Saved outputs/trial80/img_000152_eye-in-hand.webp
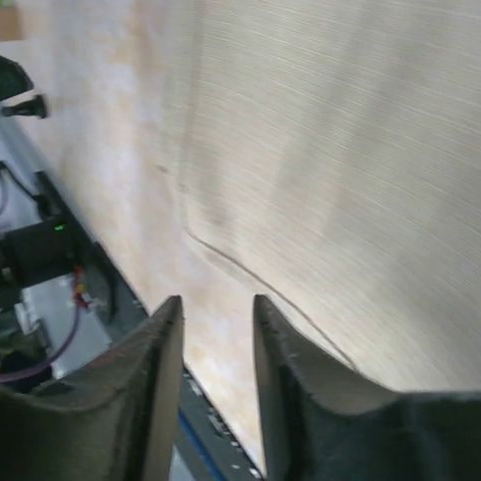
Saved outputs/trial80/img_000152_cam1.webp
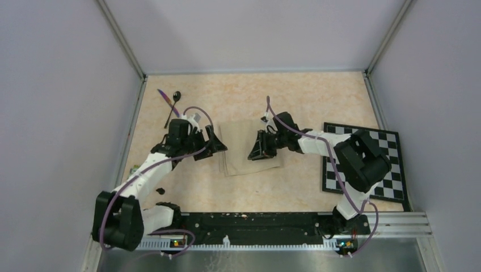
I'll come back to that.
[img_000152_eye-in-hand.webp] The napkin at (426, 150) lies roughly 8.2 cm from the fingertips.
